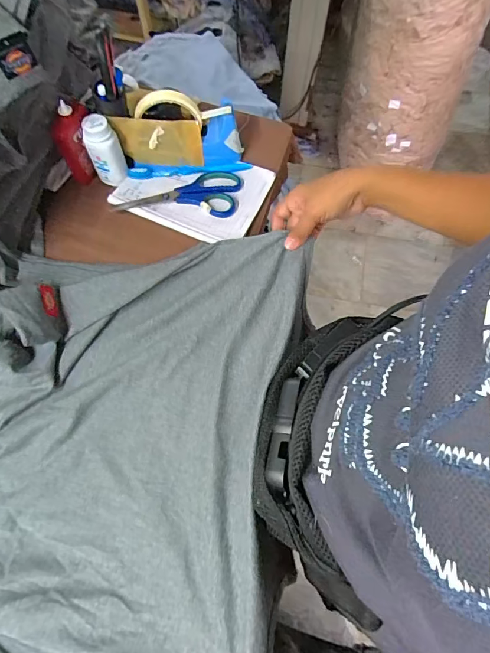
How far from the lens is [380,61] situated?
1.090 meters

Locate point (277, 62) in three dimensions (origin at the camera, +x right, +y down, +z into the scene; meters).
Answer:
(0.140, -1.146, 1.653)

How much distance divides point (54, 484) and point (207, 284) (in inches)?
11.64

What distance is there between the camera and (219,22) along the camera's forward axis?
1545mm

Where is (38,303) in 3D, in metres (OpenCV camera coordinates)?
(-0.252, -0.028, 0.464)

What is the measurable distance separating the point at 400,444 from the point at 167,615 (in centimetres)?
29.6

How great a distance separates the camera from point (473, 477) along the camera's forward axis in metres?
0.166

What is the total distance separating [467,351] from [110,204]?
0.510m

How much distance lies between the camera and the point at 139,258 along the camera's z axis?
1.792 ft

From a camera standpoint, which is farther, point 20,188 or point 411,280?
point 411,280

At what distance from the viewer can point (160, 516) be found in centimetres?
41.6

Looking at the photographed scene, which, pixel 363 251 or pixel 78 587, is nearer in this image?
pixel 78 587

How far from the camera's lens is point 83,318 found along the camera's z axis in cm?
49.1

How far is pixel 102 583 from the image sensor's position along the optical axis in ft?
1.291

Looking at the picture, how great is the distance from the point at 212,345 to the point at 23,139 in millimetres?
330

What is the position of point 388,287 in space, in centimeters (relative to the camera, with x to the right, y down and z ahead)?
(54.7, -14.7, 144.5)

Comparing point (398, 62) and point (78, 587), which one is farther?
point (398, 62)

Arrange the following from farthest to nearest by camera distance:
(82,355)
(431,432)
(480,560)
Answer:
1. (82,355)
2. (431,432)
3. (480,560)

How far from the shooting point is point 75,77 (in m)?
0.477

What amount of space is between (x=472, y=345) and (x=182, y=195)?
18.27 inches

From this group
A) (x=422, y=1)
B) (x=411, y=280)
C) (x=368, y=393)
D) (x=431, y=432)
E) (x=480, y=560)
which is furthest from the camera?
(x=411, y=280)

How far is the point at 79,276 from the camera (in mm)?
515

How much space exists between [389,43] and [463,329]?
3.939 feet
